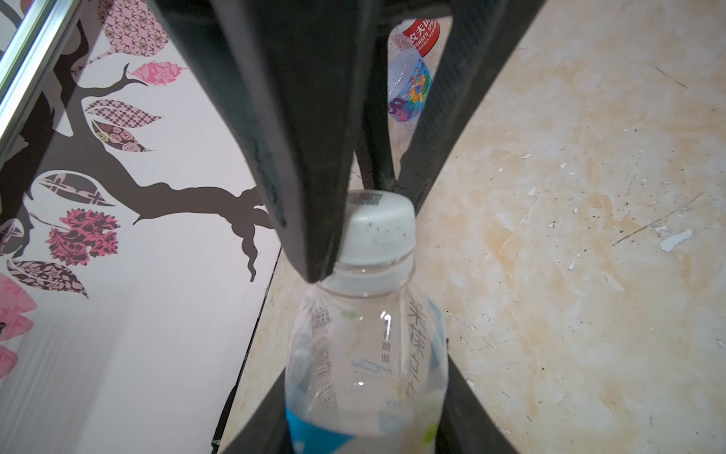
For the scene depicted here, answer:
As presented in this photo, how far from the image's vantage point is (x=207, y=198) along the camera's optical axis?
20.33 inches

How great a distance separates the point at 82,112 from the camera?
392mm

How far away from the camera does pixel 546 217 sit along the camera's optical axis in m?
0.254

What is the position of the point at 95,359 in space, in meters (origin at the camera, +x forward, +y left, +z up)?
(0.424, 0.452, -0.223)

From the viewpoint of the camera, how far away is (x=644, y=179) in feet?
0.707

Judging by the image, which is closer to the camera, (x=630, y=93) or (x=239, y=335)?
(x=630, y=93)

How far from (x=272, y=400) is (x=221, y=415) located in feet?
2.186

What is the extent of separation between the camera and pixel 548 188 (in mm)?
260

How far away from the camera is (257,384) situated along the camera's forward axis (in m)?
0.480

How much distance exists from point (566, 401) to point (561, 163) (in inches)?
7.98

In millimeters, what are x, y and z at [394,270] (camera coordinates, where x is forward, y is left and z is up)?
(72, -8, -14)

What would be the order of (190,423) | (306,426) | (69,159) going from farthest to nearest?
(190,423) → (69,159) → (306,426)

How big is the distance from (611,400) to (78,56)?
2.435 ft

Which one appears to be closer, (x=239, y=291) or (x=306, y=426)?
(x=306, y=426)

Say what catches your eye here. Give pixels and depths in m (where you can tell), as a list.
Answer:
- taller clear bottle (365, 354)
- squat bluish bottle (408, 90): 0.333 m

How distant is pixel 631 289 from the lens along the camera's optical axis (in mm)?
202

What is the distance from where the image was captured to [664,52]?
9.11 inches

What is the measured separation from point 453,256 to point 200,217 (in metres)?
0.485
